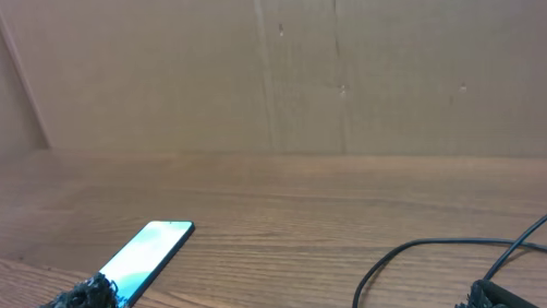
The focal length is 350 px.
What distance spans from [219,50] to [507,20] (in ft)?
1.532

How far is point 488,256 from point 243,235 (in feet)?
0.936

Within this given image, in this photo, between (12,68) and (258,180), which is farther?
(12,68)

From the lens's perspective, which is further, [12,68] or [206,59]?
[12,68]

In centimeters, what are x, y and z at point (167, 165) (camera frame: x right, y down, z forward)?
(-21.8, 2.4, 74.7)

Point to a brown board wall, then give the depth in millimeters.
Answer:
[301, 59], 614 millimeters

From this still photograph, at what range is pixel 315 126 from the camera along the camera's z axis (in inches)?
25.51

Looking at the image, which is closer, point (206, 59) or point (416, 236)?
point (416, 236)

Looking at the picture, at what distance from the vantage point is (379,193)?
1.630 ft

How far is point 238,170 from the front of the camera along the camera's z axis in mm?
655

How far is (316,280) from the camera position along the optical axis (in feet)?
1.189

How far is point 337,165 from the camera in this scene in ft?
1.999

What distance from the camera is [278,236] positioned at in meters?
0.447

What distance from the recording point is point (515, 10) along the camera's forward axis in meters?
0.461

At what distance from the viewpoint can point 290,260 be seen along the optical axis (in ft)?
1.311

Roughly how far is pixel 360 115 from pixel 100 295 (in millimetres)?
563

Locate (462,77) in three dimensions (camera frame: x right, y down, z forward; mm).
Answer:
(286, -116, 517)

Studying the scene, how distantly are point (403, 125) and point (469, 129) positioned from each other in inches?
3.96
